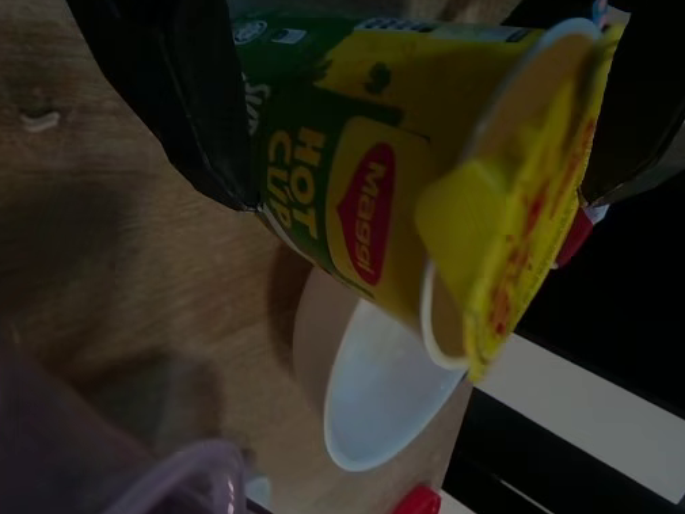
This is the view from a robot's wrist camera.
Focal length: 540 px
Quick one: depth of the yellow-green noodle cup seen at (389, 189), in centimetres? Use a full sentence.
Relative to the camera, the yellow-green noodle cup seen at (389, 189) sits at a depth of 10.6 cm.
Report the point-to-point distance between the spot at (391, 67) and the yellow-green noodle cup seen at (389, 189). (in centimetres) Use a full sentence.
The yellow-green noodle cup seen at (389, 189) lies at a distance from the spot at (391, 67) of about 2.7 cm.
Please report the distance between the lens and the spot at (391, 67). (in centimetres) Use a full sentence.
The scene depth at the spot at (391, 67) is 11.2 cm.
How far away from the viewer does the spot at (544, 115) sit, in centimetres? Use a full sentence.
The depth of the spot at (544, 115) is 9.2 cm.
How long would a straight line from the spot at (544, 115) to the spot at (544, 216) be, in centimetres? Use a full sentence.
The segment joining the spot at (544, 115) and the spot at (544, 216) has a length of 2.6 cm.
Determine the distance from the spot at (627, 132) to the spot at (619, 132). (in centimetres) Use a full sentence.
distance from the spot at (627, 132) to the spot at (619, 132) is roughly 0.2 cm
